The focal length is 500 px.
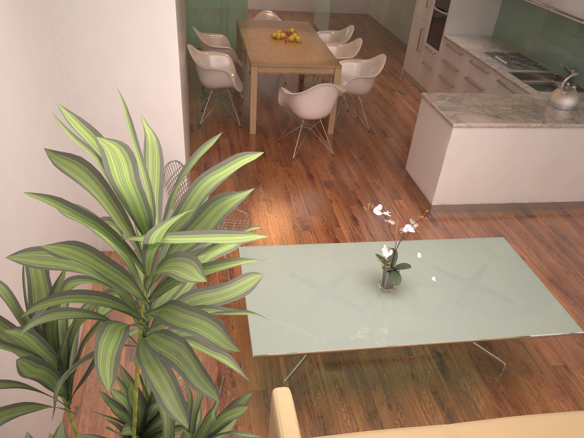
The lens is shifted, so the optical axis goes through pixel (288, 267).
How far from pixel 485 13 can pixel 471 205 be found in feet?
11.4

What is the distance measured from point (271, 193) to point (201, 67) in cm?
183

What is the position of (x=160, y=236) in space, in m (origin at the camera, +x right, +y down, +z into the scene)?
(-0.28, -0.07, 1.10)

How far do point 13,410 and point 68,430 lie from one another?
1435mm

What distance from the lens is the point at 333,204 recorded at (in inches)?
190

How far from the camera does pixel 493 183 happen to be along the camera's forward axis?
4.73 meters

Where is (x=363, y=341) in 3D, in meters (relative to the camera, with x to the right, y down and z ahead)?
(0.39, 0.39, 2.65)

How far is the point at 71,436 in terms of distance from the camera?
2.72m

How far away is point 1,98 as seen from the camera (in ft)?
6.99

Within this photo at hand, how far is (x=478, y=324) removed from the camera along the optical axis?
2.81 metres

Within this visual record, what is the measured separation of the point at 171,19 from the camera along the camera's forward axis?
307 cm

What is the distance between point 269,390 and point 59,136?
6.47ft

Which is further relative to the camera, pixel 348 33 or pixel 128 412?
pixel 348 33

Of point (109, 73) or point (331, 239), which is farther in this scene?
point (331, 239)

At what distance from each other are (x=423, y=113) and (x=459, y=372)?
269 centimetres

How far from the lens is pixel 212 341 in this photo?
3.65ft

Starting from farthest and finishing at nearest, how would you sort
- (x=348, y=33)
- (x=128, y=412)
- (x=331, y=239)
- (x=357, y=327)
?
(x=348, y=33) → (x=331, y=239) → (x=357, y=327) → (x=128, y=412)

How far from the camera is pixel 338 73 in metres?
5.70

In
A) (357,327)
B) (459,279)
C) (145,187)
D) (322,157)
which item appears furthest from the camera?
(322,157)

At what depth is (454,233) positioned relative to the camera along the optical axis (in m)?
4.58

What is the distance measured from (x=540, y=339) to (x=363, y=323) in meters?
1.60

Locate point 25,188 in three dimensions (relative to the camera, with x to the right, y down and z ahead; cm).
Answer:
(-124, -37, 237)

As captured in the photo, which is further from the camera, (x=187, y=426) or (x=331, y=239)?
(x=331, y=239)
